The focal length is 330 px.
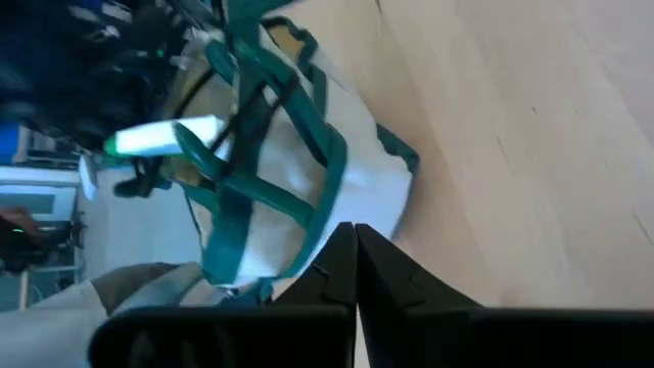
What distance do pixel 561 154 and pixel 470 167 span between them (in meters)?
0.05

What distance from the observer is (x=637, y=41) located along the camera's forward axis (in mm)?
158

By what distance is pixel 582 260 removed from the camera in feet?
0.55

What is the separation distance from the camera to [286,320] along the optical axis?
3.5cm

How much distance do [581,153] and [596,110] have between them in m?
0.02

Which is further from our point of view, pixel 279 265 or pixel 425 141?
pixel 425 141

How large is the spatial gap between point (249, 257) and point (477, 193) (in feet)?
0.47

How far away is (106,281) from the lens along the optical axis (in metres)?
0.66

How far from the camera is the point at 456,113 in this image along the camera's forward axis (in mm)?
221

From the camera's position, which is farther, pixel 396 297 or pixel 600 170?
pixel 600 170

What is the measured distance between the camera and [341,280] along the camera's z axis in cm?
6.8

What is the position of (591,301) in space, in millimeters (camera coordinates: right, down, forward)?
(132, 59, 163)

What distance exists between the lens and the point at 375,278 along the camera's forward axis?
76mm

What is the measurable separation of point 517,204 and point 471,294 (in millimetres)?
62

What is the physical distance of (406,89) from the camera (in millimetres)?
251

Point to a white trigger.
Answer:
[168, 137]

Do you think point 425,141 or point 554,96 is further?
point 425,141

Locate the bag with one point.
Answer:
(360, 192)

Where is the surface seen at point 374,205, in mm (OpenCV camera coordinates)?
(28, 14, 194)
